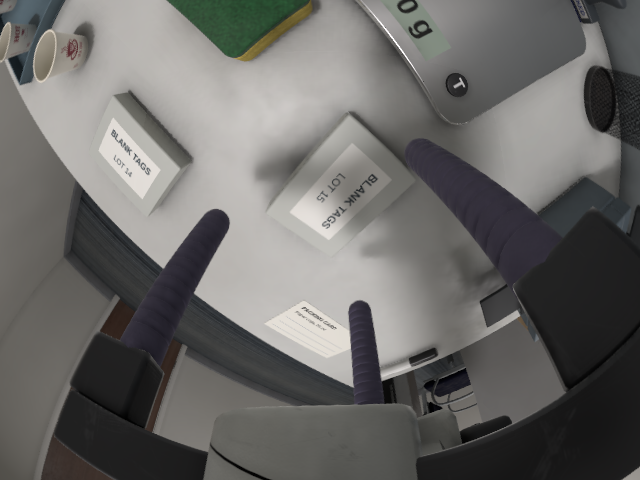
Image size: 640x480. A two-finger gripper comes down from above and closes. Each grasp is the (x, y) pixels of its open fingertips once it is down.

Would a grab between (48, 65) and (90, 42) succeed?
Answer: Yes

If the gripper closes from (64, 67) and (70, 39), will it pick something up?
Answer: No

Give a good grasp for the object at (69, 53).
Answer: [[62, 88], [74, 19]]

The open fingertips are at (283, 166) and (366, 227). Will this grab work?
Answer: Yes

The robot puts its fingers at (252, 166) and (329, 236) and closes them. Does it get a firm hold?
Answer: No

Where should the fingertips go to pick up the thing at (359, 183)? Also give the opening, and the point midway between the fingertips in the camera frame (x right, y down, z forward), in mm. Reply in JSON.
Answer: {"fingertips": [[293, 151], [376, 219]], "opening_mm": 90, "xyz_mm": [14, -42, 187]}

